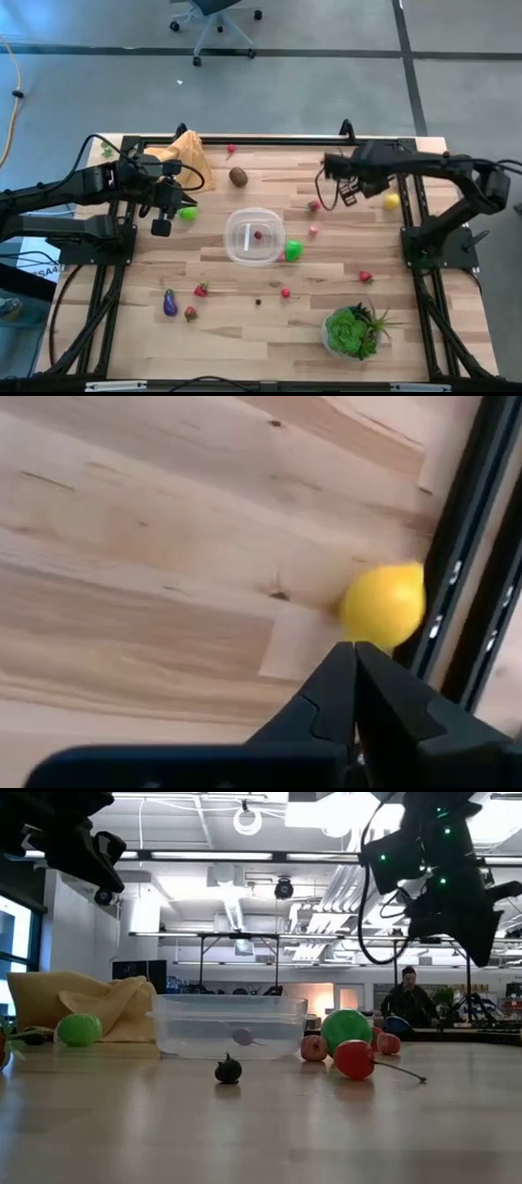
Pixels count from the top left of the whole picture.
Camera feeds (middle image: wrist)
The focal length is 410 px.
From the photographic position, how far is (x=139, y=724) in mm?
222

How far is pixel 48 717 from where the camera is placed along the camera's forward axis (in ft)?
0.681

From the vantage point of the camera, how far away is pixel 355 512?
232 millimetres

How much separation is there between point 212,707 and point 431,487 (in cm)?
18.6

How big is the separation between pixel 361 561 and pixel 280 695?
3.69 inches

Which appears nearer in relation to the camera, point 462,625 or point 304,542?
point 304,542

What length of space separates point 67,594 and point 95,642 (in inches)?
1.02

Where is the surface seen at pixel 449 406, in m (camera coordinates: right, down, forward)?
(0.115, -0.113, 0.234)

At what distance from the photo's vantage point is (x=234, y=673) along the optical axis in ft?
0.764

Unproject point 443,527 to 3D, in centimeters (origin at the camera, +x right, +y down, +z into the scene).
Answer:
(11.7, -4.1, 24.9)

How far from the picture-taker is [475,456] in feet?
0.777

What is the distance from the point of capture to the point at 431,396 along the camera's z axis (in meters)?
0.229

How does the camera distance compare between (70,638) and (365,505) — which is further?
(365,505)

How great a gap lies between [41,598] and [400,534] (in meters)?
0.193

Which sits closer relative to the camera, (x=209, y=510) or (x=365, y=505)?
(x=209, y=510)

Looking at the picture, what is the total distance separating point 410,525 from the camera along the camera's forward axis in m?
0.246

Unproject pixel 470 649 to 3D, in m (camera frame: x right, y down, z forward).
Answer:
(0.150, 0.041, 0.273)

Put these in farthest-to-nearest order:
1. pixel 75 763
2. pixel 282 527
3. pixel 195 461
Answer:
pixel 282 527 > pixel 195 461 > pixel 75 763

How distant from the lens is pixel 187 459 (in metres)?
0.199

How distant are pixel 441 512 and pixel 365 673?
205 mm

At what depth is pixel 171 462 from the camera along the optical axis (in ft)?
0.646

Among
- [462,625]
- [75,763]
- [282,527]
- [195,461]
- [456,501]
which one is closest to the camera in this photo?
[75,763]

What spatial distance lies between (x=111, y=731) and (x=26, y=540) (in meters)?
0.100
